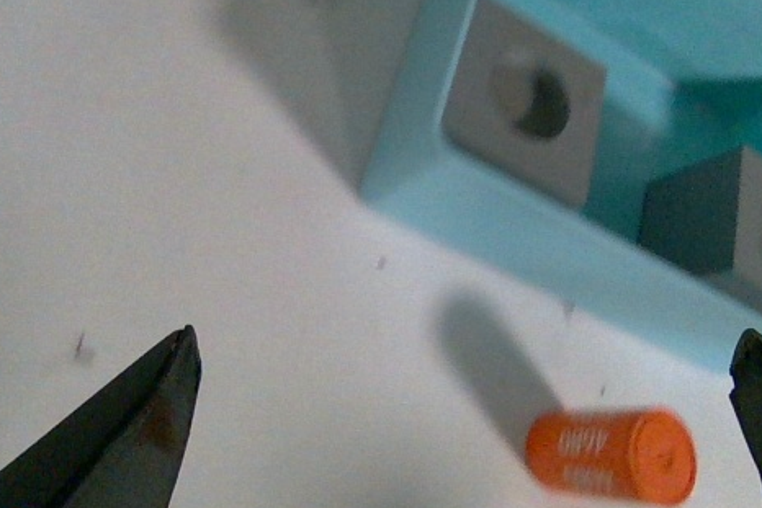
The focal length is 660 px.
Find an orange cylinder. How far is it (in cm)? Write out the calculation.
Position in the image: (635, 454)
Edge pixels: (611, 412), (611, 495)
Size in the image = 495 - 412 = 83 px
Real size: about 3.9 cm
Distance from the camera = focal length * real size / size in the image = 660 * 3.9 / 83 = 31.0 cm
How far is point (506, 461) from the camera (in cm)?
36.0
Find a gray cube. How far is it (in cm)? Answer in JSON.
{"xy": [730, 218], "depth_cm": 38.4}
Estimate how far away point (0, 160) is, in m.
0.29
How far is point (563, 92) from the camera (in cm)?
34.3
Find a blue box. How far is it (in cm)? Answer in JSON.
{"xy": [715, 71], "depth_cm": 50.2}
